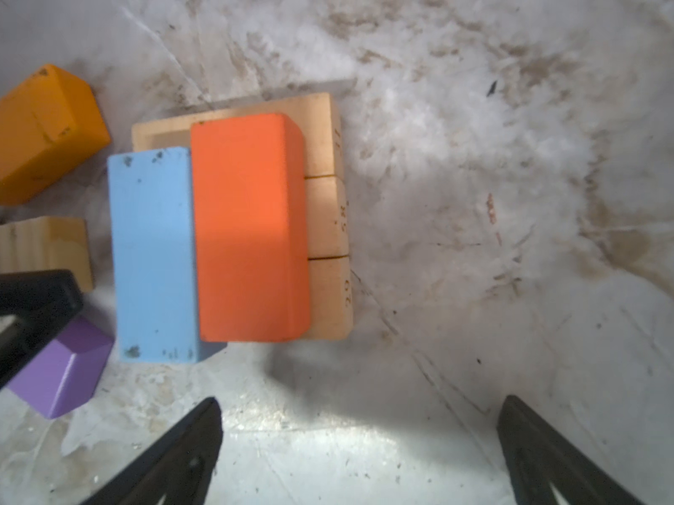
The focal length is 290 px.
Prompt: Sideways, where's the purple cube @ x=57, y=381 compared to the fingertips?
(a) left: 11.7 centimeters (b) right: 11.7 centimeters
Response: a

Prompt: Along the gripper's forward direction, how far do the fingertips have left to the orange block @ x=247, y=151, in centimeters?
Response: 2.1 centimeters.

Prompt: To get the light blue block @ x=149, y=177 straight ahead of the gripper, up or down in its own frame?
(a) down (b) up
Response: b

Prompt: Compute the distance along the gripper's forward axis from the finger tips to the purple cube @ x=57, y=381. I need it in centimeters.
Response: 1.7 centimeters.

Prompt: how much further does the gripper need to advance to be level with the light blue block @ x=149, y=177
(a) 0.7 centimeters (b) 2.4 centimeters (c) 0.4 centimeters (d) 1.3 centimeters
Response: b

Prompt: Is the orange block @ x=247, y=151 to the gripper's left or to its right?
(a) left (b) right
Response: a

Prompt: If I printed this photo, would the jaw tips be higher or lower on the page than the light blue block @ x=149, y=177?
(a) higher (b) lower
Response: b

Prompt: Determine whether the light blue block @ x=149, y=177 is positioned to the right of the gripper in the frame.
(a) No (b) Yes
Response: a

